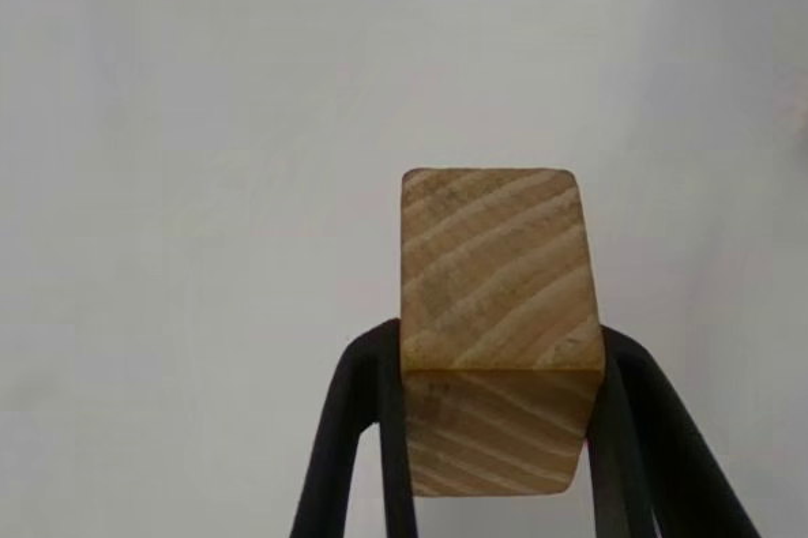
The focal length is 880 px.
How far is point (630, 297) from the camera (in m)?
0.266
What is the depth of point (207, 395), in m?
0.273
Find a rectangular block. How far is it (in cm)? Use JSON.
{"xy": [499, 308], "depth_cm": 11.3}
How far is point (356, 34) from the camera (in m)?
0.266
